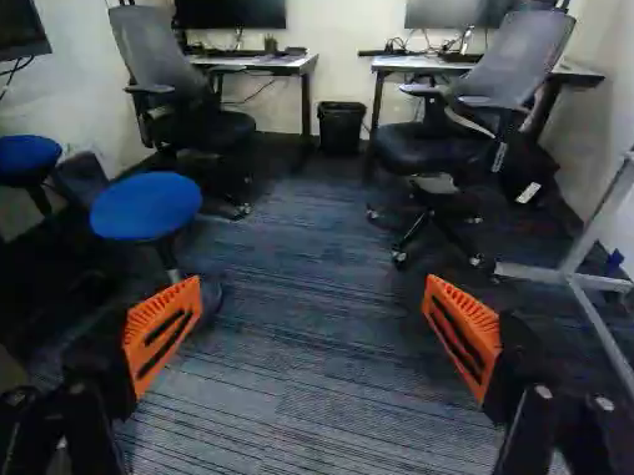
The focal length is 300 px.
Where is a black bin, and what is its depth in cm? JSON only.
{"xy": [340, 116], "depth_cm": 221.5}
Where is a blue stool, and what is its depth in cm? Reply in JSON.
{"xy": [18, 160], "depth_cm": 118.0}
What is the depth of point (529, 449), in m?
0.084
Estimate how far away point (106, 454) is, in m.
0.082
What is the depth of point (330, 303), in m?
1.259
